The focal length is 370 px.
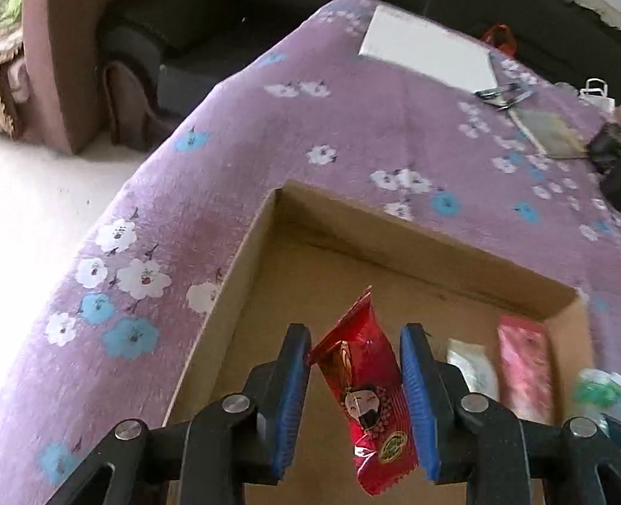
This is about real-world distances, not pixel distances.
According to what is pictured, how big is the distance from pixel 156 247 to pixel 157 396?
7.7 centimetres

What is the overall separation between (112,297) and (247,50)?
1.060 m

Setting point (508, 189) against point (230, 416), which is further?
point (508, 189)

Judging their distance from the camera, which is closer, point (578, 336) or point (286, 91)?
point (578, 336)

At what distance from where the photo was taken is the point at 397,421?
10.3 cm

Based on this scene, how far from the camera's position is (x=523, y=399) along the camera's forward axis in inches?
6.40

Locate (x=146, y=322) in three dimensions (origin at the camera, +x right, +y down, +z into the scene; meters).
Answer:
(-0.079, 0.034, 0.161)

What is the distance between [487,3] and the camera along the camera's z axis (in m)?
0.988

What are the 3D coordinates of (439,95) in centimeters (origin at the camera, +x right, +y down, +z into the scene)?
(13.6, -17.0, 35.2)

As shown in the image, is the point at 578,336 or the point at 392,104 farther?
the point at 392,104

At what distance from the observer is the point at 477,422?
6.8 centimetres

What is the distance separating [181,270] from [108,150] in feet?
4.166

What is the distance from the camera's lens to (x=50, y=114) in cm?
95.1

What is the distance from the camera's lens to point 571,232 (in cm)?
27.3

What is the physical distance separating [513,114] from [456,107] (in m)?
0.092

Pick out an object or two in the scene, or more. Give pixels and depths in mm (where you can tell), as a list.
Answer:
- small whitish translucent packet (471, 372)
- glossy red foil packet (366, 399): 107 mm
- shallow cardboard box (420, 260): 197 mm
- purple cloth (266, 129): 250 mm
- flat pink packet (526, 372): 172 mm

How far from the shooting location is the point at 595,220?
0.964 feet

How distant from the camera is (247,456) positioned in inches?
2.72
